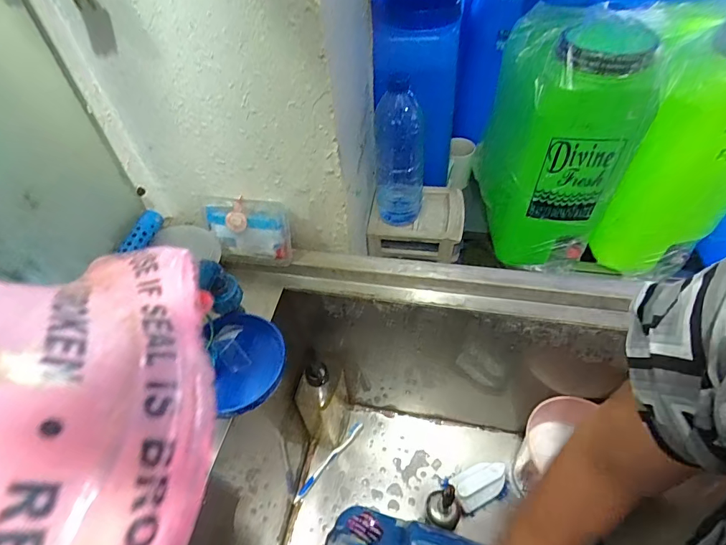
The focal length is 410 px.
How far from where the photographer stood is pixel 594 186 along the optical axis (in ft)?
2.173

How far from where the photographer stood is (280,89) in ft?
1.333

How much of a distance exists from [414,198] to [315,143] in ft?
0.974

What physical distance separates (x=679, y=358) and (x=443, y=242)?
0.468 meters

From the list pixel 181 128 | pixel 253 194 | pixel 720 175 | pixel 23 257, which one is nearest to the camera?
pixel 23 257

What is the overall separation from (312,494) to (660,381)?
0.644 metres

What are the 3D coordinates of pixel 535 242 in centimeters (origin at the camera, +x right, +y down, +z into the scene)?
(32.7, -5.8, 77.0)

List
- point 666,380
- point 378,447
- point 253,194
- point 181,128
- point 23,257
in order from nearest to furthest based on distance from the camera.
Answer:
1. point 666,380
2. point 23,257
3. point 181,128
4. point 253,194
5. point 378,447

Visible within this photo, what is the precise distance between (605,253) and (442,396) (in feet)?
1.395

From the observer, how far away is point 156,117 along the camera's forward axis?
459mm

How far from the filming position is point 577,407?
2.205 feet

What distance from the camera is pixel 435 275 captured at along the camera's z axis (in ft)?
1.715

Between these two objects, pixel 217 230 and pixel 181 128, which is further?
pixel 217 230

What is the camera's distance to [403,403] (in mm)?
845

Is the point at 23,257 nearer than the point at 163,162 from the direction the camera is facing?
Yes

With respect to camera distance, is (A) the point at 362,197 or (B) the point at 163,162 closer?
(B) the point at 163,162

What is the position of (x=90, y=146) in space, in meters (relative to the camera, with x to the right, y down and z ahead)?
(-0.299, -0.138, 0.446)

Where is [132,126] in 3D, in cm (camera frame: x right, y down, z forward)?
(-26.9, -17.0, 47.4)

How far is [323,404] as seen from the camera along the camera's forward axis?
2.143 ft

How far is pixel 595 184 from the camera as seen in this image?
65.9cm

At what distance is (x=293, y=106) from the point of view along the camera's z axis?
1.374 feet

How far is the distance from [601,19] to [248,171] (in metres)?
0.547

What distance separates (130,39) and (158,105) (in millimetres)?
68
